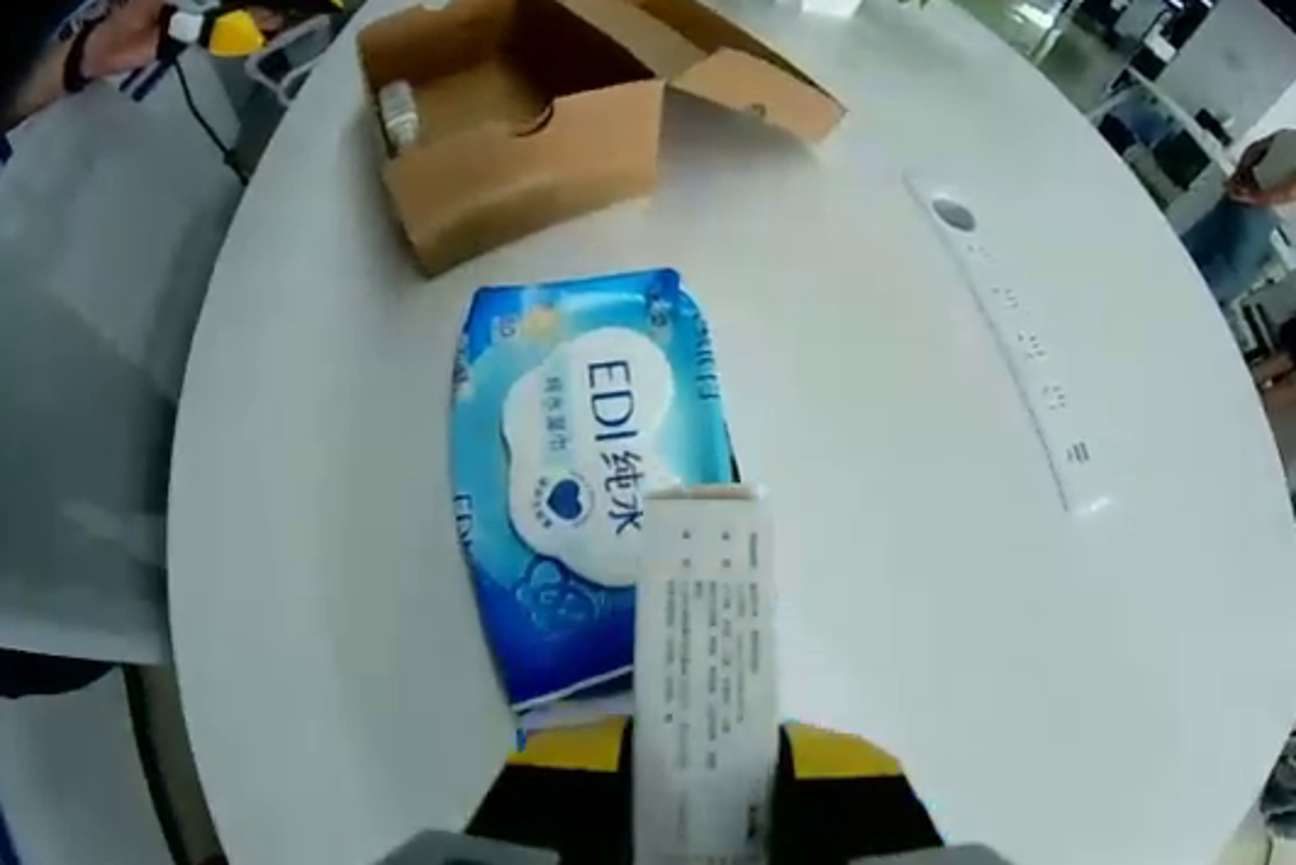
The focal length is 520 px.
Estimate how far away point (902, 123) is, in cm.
37.8
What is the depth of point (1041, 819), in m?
0.210
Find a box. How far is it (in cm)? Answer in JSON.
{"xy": [544, 69], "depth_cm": 32.2}
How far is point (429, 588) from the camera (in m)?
0.206
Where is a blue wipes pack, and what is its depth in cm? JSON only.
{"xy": [588, 386], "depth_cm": 20.7}
